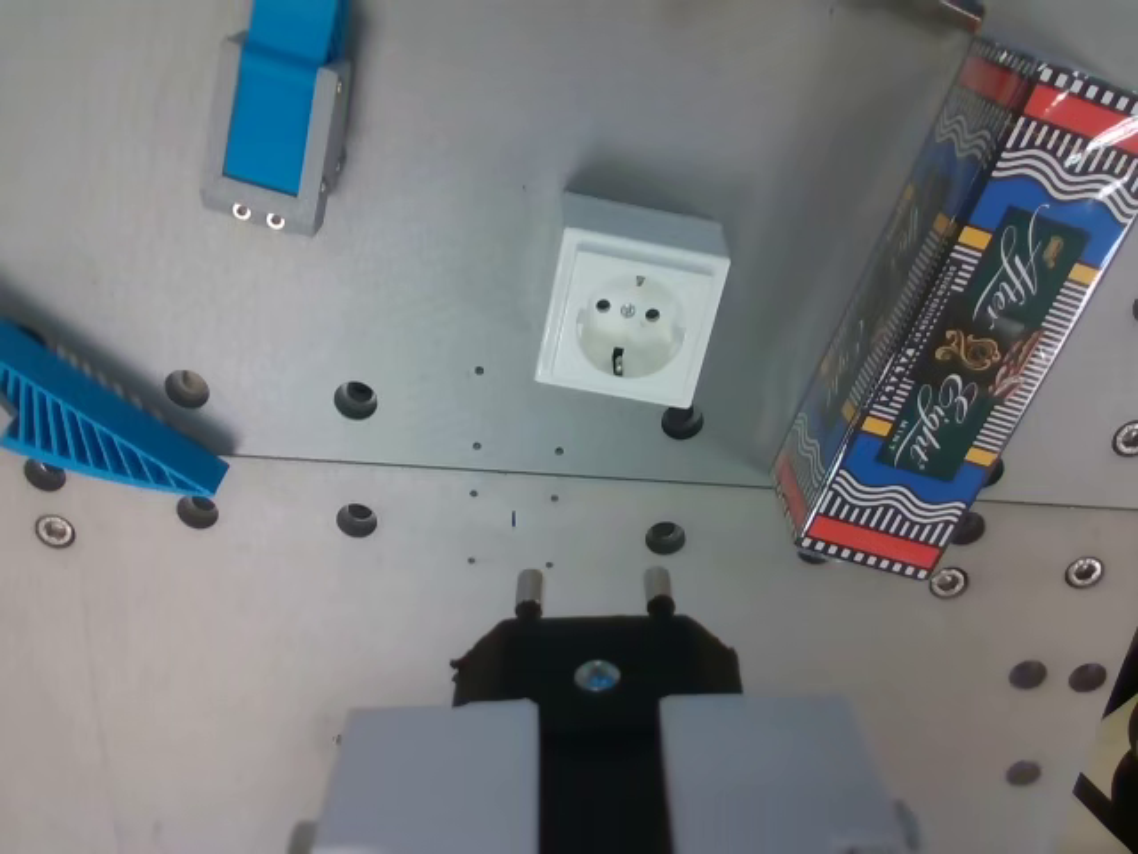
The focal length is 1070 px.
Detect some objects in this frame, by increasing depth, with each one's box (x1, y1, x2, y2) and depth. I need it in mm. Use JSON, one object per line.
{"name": "blue plastic part", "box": [224, 0, 349, 196], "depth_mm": 359}
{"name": "blue and gray clamp", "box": [201, 0, 352, 237], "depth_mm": 369}
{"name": "white power socket", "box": [535, 194, 731, 407], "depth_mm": 399}
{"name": "blue plastic part", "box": [0, 322, 229, 496], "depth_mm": 423}

